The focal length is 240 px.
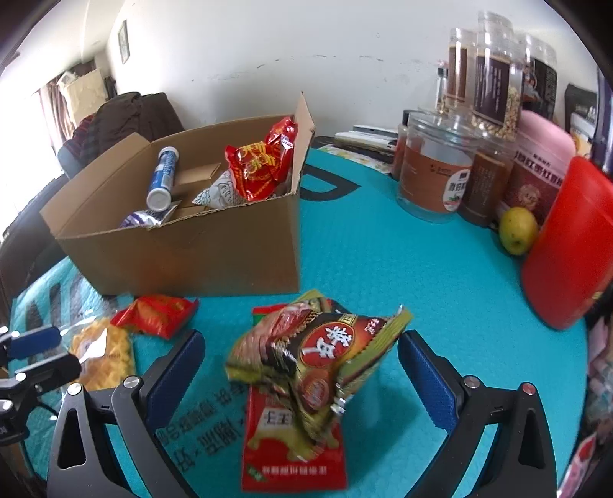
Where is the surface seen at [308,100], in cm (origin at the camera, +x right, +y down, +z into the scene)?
(1.5, -37.8, 46.1)

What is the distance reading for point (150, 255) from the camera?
0.14m

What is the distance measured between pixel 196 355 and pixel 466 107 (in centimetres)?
34.3

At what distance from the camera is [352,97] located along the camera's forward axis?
392 millimetres

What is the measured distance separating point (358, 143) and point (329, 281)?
0.987 feet

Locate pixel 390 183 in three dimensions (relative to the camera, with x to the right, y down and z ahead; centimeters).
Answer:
(12.4, -11.0, 30.4)

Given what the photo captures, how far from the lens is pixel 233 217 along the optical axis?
12.6 centimetres

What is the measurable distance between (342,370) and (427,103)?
1.434ft

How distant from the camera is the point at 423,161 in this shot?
0.659 feet

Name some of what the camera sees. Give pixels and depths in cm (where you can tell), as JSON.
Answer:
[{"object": "flat red sachet", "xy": [293, 452], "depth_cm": 10.0}, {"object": "yellow-green fruit", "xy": [517, 230]}, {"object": "red canister", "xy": [571, 245]}, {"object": "crumpled green-and-brown snack bag", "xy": [322, 353], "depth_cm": 9.3}]

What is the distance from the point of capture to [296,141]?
6.45 inches

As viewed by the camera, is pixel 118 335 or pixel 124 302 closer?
pixel 118 335

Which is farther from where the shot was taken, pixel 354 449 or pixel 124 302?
pixel 124 302

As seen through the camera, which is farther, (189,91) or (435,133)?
(189,91)

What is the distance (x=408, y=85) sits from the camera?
0.30m

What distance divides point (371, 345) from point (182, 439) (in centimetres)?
13.6

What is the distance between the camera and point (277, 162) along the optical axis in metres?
0.21

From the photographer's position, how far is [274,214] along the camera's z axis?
0.13m
